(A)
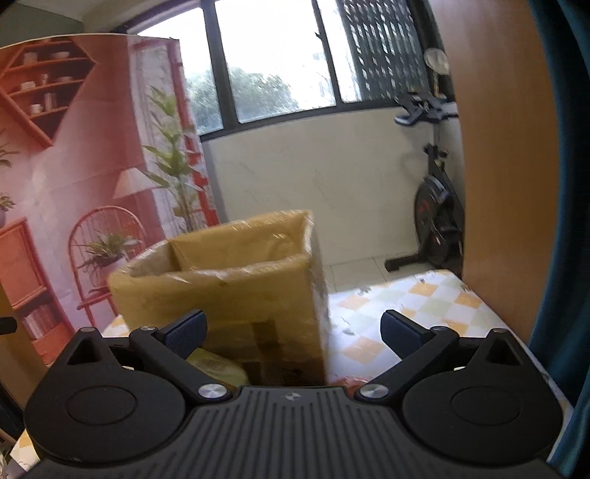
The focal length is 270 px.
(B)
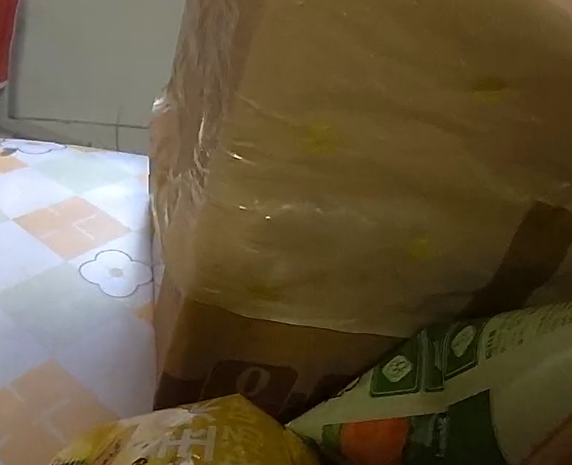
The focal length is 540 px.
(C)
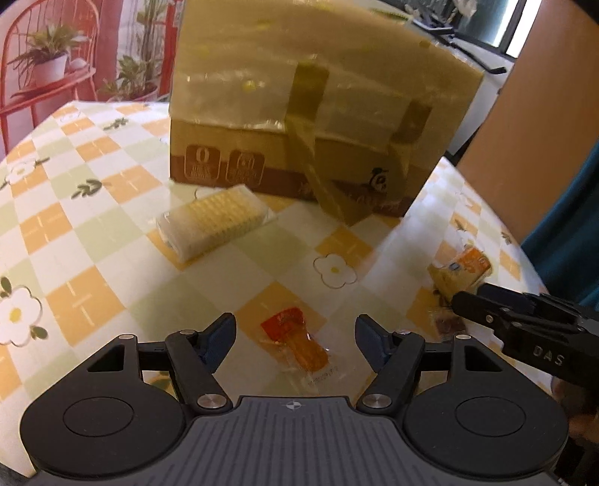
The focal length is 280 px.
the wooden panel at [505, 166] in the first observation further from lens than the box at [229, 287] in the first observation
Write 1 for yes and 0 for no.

1

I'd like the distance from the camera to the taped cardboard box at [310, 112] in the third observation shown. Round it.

Somewhere near 23 centimeters.

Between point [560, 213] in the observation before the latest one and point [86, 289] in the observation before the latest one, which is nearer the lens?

Point [560, 213] in the observation before the latest one is in front.

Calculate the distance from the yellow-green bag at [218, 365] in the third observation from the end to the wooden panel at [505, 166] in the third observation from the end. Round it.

Just about 51 centimeters.

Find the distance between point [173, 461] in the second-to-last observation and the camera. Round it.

I'd say 12 centimeters.

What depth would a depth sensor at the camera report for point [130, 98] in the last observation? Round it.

94 centimeters.

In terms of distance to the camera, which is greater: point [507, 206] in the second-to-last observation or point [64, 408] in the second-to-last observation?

point [64, 408] in the second-to-last observation

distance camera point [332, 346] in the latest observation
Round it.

I'd estimate 21 centimeters.

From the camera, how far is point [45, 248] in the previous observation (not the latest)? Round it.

Somewhere near 30 centimeters.

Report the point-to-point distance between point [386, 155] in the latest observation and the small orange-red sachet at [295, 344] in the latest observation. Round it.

Roughly 21 centimeters in a straight line.

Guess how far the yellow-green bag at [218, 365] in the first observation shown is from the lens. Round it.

I'd estimate 26 centimeters.

